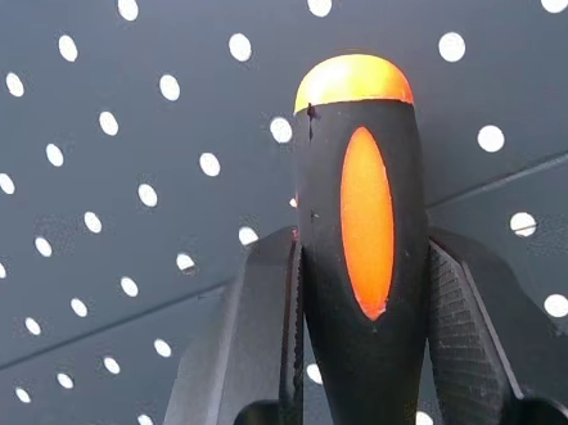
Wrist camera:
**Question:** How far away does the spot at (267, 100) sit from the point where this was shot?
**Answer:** Looks like 5.6 inches.

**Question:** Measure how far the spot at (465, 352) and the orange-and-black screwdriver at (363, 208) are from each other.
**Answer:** 1.0 inches

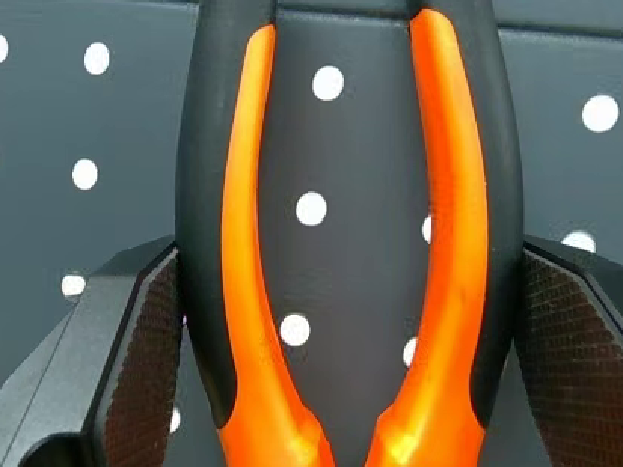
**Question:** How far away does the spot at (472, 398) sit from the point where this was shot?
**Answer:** Looks like 3.3 inches.

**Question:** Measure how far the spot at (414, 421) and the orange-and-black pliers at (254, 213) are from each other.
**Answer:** 1.4 inches

